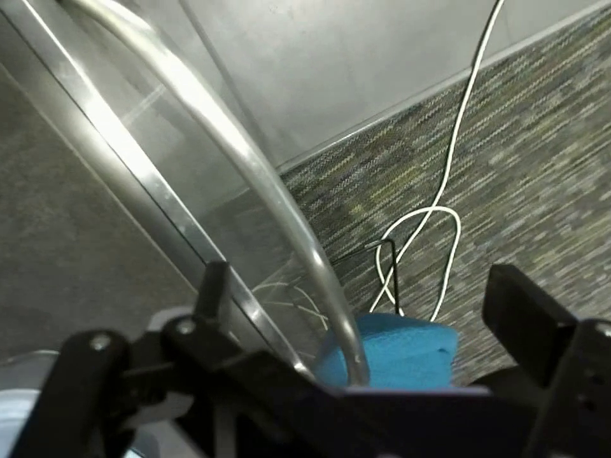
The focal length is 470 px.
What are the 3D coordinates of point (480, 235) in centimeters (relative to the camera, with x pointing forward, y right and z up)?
(158.5, 57.6, -2.0)

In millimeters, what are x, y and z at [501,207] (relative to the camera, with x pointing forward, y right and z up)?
(1535, 622, 68)

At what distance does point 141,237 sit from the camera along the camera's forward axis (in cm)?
26.6

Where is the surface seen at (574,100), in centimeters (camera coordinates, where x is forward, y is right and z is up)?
(135.9, 74.7, 35.8)

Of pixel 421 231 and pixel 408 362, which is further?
pixel 421 231

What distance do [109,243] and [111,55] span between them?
0.124 meters

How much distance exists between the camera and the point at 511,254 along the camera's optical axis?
1661 mm

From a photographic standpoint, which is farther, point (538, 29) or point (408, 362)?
point (538, 29)

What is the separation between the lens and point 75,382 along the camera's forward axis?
8.9 centimetres

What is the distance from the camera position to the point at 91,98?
0.255 meters

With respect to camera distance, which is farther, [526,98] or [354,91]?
[526,98]

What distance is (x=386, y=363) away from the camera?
1.034 metres

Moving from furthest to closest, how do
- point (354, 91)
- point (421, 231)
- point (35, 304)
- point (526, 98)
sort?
1. point (421, 231)
2. point (526, 98)
3. point (354, 91)
4. point (35, 304)

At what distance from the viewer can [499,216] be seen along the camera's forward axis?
1554 millimetres

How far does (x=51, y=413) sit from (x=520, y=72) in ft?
4.625

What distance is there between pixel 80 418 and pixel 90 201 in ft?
0.620

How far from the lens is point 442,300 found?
1.727 meters

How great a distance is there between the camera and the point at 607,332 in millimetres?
119

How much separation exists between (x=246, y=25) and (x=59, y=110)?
2.963ft

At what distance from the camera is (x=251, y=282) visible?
374 mm

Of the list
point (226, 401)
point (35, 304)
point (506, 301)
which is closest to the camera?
point (226, 401)

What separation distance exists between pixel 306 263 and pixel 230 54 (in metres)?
0.808

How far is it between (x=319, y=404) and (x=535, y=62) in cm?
140.2
